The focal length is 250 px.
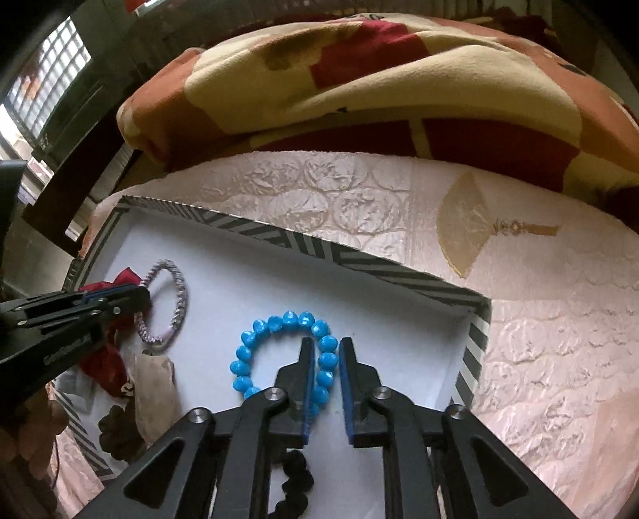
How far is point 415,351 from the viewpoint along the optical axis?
0.120 m

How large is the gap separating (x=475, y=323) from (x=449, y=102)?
0.136 metres

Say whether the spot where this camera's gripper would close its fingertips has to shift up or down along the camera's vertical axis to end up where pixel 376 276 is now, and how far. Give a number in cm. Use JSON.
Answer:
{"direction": "up", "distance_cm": 3.9}

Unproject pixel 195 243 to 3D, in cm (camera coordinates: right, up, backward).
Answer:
(-9.9, 3.0, -17.3)

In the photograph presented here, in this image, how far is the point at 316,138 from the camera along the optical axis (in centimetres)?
16.7

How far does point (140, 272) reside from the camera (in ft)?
0.590

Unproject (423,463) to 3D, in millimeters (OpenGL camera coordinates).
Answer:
(24, -44, -44)

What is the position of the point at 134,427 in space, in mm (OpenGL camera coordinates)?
(-121, -93, -102)

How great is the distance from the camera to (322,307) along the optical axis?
5.42 inches

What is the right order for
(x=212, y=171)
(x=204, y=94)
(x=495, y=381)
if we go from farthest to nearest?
(x=212, y=171) > (x=204, y=94) > (x=495, y=381)

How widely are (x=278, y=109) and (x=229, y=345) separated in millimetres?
168

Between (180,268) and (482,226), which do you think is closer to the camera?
(482,226)

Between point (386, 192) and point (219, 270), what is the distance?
0.123m

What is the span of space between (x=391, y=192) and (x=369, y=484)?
174 millimetres

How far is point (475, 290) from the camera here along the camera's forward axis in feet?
0.431

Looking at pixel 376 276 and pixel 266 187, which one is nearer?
pixel 376 276

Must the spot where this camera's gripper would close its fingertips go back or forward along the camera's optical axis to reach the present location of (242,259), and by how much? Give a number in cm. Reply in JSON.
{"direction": "forward", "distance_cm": 2.9}

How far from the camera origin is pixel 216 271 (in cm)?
16.1

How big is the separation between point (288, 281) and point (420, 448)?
0.116 meters

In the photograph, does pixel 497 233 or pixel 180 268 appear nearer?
pixel 497 233

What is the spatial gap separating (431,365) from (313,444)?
0.248 ft

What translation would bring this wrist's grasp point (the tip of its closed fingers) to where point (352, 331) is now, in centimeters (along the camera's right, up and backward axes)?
(1.5, 1.0, -0.1)

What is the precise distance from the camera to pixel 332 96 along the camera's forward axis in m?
0.133

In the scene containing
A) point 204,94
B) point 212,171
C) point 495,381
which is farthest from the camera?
point 212,171

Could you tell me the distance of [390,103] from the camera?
0.128m

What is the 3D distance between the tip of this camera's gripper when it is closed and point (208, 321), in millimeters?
79

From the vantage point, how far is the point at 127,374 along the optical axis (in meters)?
0.144
